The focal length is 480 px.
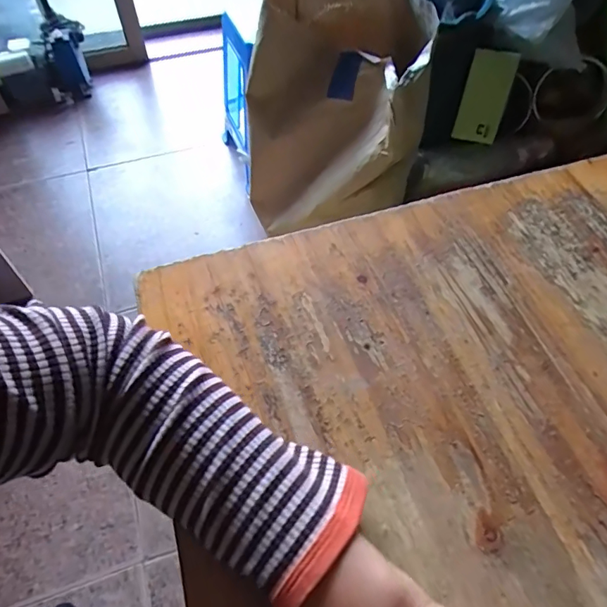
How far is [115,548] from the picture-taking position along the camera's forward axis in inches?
37.35

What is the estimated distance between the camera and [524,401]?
324mm

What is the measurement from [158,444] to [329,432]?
11.4 cm

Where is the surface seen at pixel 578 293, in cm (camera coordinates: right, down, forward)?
(21.5, -0.8, 37.5)

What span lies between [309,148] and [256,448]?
0.913 m

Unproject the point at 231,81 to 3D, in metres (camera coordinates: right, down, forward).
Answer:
(-0.236, -0.728, 1.571)

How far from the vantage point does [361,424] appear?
31.6cm

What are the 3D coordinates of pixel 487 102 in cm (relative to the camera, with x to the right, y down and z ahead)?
(41.8, -45.7, 109.0)

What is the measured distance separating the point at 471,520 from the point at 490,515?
12 mm

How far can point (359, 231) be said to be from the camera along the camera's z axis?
0.415m

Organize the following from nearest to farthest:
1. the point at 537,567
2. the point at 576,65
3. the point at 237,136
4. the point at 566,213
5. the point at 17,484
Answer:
the point at 537,567 < the point at 566,213 < the point at 17,484 < the point at 576,65 < the point at 237,136

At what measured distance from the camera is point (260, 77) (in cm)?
98.8

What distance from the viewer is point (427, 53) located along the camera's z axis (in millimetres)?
819

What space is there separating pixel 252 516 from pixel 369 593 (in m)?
0.062

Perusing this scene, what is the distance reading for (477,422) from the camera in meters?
0.316

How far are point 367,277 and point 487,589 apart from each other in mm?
221

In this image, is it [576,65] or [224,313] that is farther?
[576,65]

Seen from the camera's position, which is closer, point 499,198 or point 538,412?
point 538,412

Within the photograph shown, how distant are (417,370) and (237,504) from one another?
0.526ft

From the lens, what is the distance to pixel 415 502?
0.288m

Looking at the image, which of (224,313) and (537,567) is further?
(224,313)

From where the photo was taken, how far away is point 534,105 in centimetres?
125.5

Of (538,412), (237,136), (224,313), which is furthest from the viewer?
(237,136)
